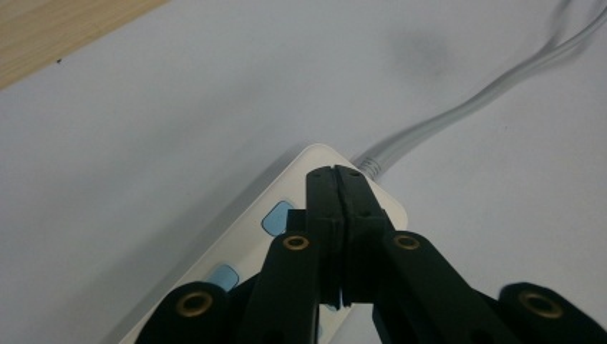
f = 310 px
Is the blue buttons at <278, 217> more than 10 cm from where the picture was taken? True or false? true
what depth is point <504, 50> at Somewhere near 26.2 cm.
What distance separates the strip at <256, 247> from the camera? It's 15.3 cm away.
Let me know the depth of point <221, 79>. Roughly 21.7 cm.
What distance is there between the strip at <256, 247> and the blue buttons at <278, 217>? Roughly 1.8 cm.
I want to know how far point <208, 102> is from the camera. Its depth is about 21.0 cm.
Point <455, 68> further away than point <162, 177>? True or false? true
